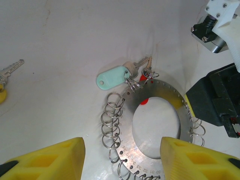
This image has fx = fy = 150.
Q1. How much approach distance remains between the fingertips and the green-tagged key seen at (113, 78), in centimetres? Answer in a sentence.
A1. Along the tool axis, the green-tagged key seen at (113, 78) sits beyond the tool tip by 11.5cm.

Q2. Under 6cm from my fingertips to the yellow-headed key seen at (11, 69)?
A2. no

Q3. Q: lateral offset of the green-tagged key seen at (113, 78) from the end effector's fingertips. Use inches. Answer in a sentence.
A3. Seen from the wrist camera, the green-tagged key seen at (113, 78) is offset from the fingertips by 0.5in to the left.

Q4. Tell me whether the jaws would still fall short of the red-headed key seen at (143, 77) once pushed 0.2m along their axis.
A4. no

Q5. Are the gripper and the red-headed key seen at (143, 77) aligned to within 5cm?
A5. yes

